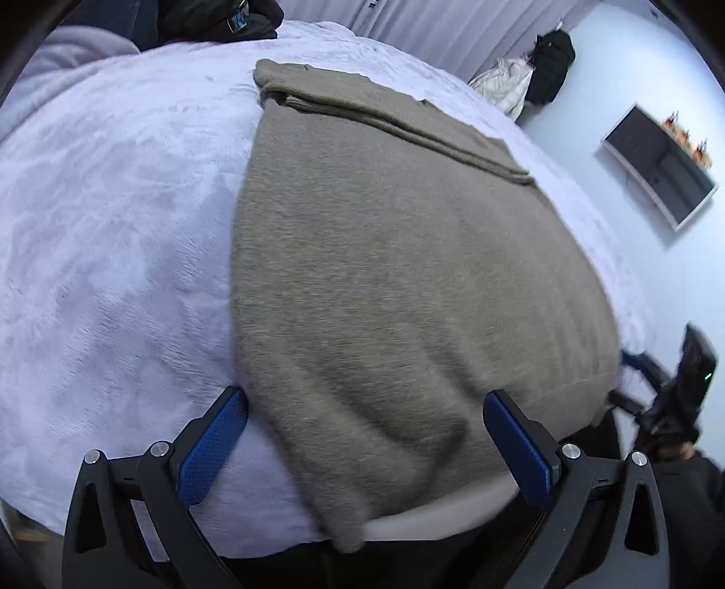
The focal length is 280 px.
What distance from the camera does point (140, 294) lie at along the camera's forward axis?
0.080m

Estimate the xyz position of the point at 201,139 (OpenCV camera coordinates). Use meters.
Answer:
(-0.103, -0.101, 0.137)

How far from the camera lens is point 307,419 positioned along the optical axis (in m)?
0.087

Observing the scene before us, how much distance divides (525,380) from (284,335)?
0.130 meters

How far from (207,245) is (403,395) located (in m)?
0.099

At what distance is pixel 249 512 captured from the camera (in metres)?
0.066

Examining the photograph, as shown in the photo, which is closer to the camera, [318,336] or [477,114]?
[318,336]

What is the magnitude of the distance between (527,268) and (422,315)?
12.3 centimetres

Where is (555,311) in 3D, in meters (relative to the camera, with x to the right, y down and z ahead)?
(0.147, 0.011, 0.176)

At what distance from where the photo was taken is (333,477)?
3.15 inches

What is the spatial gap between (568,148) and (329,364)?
2141 millimetres

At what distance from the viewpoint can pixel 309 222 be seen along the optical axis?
0.133 m

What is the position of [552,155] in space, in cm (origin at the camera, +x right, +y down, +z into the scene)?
(132.9, -100.1, 145.3)

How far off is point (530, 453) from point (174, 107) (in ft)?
0.985

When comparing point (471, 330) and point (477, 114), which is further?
point (477, 114)

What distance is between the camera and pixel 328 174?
0.531 ft

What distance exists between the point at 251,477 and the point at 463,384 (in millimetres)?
95

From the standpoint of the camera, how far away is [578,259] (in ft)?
0.875

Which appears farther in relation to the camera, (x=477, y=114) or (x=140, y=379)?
(x=477, y=114)

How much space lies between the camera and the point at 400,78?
1.705 feet

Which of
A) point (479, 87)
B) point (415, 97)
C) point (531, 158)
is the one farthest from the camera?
point (479, 87)

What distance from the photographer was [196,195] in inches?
4.38

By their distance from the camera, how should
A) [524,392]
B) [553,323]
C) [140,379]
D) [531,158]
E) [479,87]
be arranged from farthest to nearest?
[479,87]
[531,158]
[553,323]
[524,392]
[140,379]
